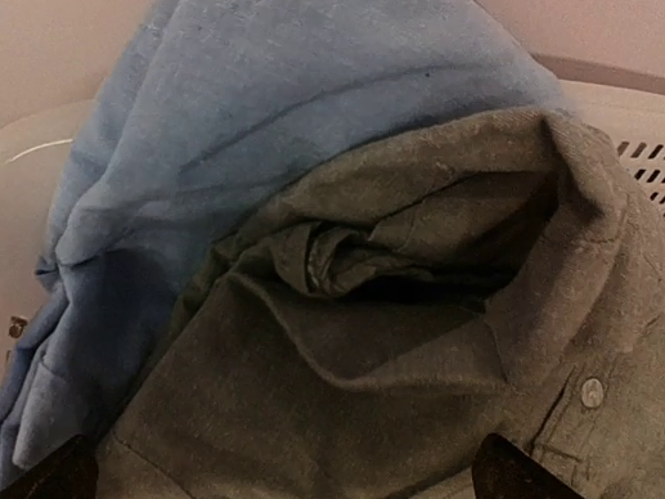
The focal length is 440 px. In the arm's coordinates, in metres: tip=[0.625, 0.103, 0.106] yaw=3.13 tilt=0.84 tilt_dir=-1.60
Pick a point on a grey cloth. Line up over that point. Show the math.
Grey cloth: at (468, 279)
Going straight down, the gripper lands at: (284, 455)
Error right in the picture ≈ 0.047 m
Error up in the picture ≈ 0.045 m
Picture right, in the arm's axes = (cos(yaw), sin(yaw)) = (cos(3.13), sin(3.13)) = (-1.000, 0.012)
Picture up, in the arm's axes = (-sin(yaw), cos(yaw)) = (-0.012, -1.000)
Move = error right · picture right + error up · picture up = 0.047 · (-1.000, 0.012) + 0.045 · (-0.012, -1.000) = (-0.048, -0.044) m
New position = tip + move = (0.625, 0.103) + (-0.048, -0.044) = (0.577, 0.059) m
Length of the move = √((-0.048)² + (-0.044)²) = 0.065 m
Lined up before the move (within 0.02 m)? 0.065 ≥ 0.02, so no
